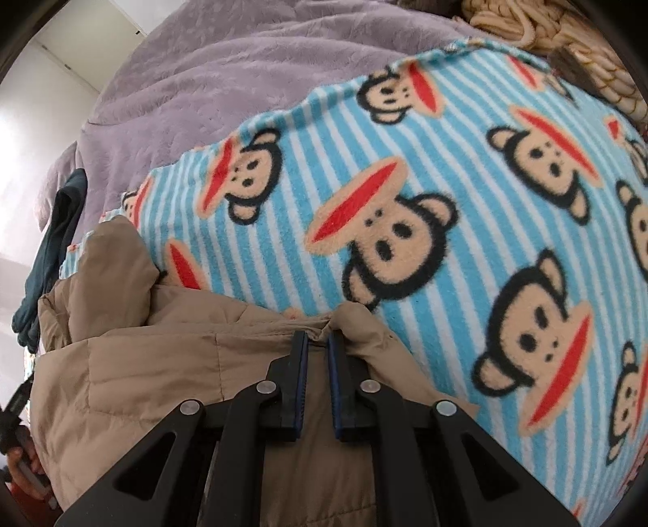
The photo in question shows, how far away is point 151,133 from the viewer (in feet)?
0.890

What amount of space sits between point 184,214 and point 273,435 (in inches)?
7.06

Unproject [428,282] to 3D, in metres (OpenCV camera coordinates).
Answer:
(0.054, 0.003, 0.113)

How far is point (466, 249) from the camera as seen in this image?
110mm

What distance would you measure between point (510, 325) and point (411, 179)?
0.097 metres

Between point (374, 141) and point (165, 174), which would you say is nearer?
point (374, 141)

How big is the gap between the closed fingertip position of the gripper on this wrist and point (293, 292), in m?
0.032

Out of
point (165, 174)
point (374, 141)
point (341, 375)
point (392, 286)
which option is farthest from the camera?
point (165, 174)

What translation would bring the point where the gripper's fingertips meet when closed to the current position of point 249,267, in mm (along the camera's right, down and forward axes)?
(-43, -42, 19)

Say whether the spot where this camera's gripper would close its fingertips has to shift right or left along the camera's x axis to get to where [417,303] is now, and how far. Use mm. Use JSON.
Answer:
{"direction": "right", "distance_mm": 47}

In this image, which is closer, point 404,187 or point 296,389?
point 296,389

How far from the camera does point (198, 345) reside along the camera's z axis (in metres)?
0.115

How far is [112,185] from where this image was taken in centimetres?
26.8

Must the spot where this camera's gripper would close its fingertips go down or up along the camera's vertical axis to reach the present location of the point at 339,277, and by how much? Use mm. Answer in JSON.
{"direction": "up", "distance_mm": 36}

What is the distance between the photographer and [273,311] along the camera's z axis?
0.134 meters

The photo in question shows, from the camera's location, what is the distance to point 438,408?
0.063 metres

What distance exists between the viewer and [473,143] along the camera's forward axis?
0.120 m

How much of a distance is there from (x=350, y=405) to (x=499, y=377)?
0.077 meters

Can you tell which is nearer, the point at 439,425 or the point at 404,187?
the point at 439,425

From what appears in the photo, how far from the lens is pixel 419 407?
2.72 inches

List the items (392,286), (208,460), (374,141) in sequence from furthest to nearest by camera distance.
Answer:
(374,141) > (392,286) > (208,460)

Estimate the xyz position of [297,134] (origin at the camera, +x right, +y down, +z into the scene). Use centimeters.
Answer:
(-1.6, -10.8, 16.7)

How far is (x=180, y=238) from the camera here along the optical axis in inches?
6.82

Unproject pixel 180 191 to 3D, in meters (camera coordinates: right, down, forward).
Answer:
(-0.122, -0.075, 0.188)

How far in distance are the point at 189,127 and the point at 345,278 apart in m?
0.269

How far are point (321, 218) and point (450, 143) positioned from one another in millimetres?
99
